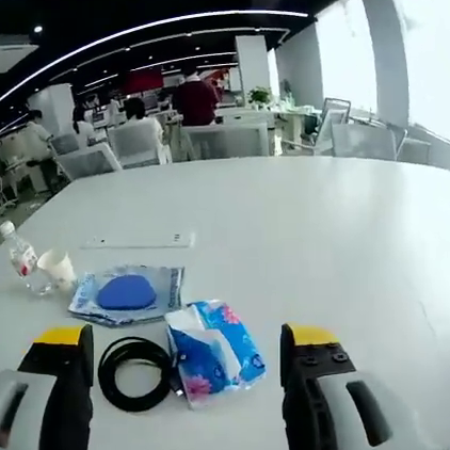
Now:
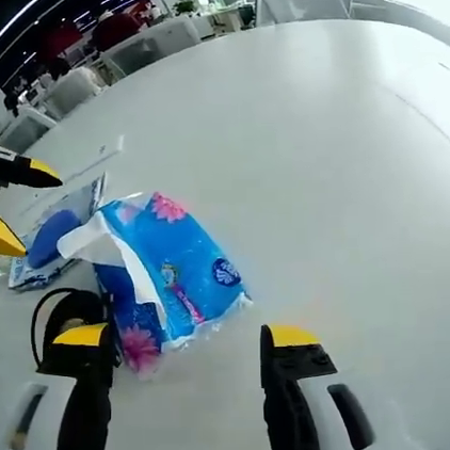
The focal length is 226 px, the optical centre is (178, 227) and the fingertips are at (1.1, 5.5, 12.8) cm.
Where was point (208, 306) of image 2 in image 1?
[245, 375]
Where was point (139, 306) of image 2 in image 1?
[205, 366]
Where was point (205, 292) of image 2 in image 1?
[245, 368]
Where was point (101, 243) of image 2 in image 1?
[201, 330]
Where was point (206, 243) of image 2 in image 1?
[248, 343]
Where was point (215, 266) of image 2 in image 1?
[254, 357]
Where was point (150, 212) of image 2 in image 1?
[220, 314]
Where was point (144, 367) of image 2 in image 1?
[197, 400]
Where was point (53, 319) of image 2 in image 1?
[126, 356]
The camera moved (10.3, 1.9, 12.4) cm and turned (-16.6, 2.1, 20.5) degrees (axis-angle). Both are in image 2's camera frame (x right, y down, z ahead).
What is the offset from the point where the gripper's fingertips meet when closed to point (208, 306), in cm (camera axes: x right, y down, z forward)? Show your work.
Match in image 1: (245, 375)
Lens distortion: too large to triangulate
Estimated depth ≈ 15.1 cm
Right of the camera ≈ 2.1 cm
Down from the camera ≈ 5.6 cm
Offset = (right, down, depth) − fingertips = (2.1, 5.6, 15.1) − (1.1, 5.5, 12.8) = (1.0, 0.1, 2.3) cm
Would the fingertips close on that exact spot? no
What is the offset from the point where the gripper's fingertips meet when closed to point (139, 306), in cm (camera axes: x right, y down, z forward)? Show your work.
Match in image 1: (205, 366)
Lens distortion: too large to triangulate
Estimated depth ≈ 15.8 cm
Right of the camera ≈ -2.9 cm
Down from the camera ≈ 5.9 cm
Offset = (right, down, depth) − fingertips = (-2.9, 5.9, 15.8) − (1.1, 5.5, 12.8) = (-4.0, 0.4, 3.0) cm
Would the fingertips close on that exact spot? no
